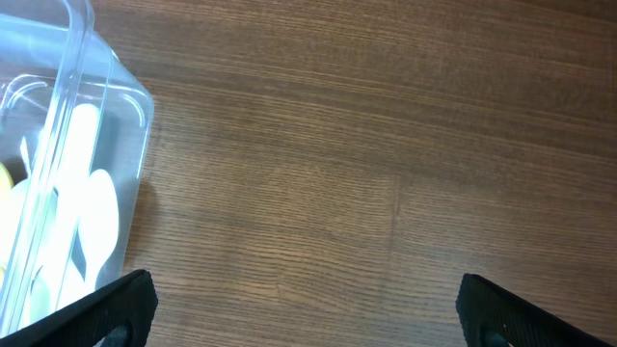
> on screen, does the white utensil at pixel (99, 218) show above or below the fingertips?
The white utensil at pixel (99, 218) appears above the fingertips in the picture.
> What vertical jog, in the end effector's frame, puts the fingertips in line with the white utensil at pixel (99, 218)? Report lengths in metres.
You'd move 0.038 m down.
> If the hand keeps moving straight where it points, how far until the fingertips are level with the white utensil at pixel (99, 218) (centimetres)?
9.6 cm.
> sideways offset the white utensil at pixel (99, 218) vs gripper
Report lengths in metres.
It's 0.132 m left.
